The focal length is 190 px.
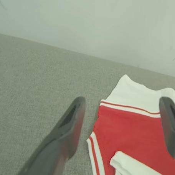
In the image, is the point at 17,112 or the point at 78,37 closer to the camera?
the point at 17,112

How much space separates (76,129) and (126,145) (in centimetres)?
17.5

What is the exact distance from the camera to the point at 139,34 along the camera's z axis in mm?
591

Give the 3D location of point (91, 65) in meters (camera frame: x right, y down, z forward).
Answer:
(0.009, -0.049, 0.412)

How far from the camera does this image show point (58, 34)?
1.978 ft

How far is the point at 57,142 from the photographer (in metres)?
0.08

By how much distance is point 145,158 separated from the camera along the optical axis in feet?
0.77

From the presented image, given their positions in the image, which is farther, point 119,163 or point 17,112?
point 17,112

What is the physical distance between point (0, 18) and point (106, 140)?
0.52 m

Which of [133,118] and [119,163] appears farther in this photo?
[133,118]

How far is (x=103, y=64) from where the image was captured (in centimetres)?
43.2

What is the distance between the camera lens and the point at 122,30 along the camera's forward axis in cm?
58.7

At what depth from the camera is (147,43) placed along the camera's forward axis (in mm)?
608

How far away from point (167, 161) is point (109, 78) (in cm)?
19.5

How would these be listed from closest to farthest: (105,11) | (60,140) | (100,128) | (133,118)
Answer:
(60,140) → (100,128) → (133,118) → (105,11)

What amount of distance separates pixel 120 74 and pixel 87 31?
0.25 metres

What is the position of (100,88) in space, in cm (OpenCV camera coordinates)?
(2.4, 0.3, 34.1)

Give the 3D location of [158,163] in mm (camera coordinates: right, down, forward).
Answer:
(91, 98, 231)

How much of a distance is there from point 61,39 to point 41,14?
92mm

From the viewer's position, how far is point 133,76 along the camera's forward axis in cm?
41.8

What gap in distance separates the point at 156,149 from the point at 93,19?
443mm

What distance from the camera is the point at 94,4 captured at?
0.55m

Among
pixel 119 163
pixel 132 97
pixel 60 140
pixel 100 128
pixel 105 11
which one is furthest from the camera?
pixel 105 11
